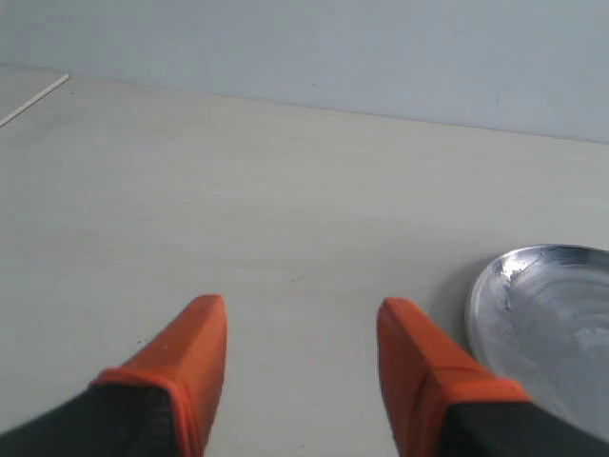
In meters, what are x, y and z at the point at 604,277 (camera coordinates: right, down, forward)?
(0.259, 0.061, 0.406)

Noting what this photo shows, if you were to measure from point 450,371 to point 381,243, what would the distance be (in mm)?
350

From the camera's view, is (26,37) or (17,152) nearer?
(17,152)

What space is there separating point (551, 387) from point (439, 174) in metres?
0.28

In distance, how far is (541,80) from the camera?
2.028ft

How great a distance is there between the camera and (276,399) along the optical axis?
29.5 cm

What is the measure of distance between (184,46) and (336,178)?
296 mm

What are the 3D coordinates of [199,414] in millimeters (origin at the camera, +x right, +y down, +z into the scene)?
(-22, 43, 98)

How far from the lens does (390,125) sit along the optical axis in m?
0.64

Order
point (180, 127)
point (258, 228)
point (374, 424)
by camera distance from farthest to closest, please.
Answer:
point (180, 127)
point (258, 228)
point (374, 424)

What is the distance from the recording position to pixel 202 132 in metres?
0.58

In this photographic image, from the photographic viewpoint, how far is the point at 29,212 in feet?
1.40

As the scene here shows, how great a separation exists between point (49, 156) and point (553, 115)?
0.63 meters

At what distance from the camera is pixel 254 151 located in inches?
21.72

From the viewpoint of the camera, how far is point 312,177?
515 millimetres

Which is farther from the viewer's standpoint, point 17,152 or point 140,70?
point 140,70

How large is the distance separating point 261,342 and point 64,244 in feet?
0.64

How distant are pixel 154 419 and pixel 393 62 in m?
0.61

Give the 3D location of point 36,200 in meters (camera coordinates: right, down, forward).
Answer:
(-0.248, -0.006, 0.441)

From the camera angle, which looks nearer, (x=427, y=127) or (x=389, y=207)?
(x=389, y=207)

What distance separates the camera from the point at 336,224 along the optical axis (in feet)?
1.47

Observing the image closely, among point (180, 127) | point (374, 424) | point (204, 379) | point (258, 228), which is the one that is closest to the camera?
point (204, 379)

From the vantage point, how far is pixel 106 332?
32.7 centimetres
